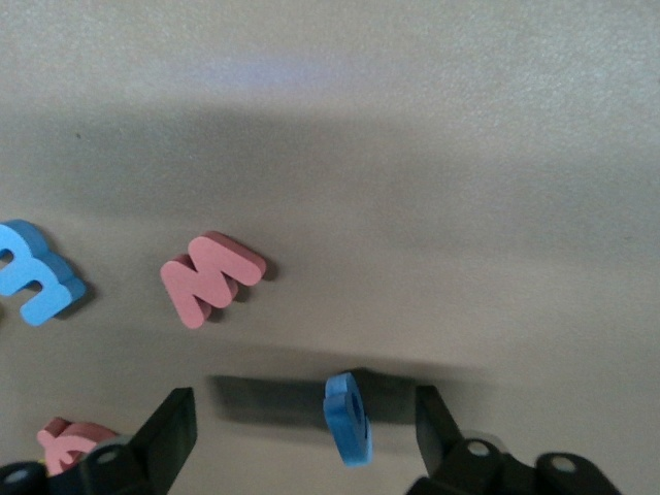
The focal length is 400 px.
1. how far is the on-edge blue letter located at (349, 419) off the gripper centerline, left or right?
0.6 in to the right
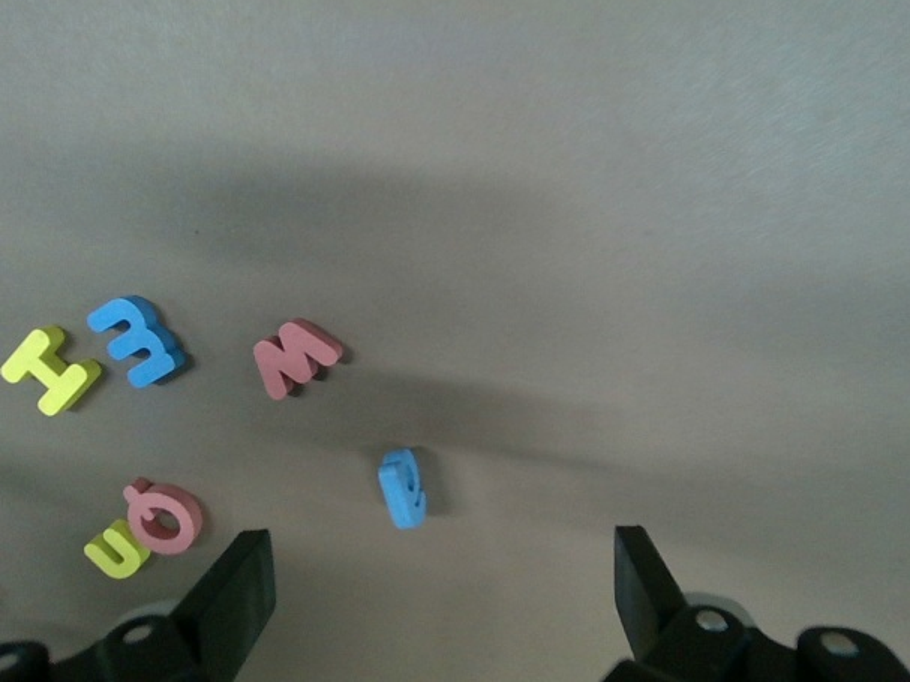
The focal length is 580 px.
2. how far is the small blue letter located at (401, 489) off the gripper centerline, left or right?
0.8 in to the left
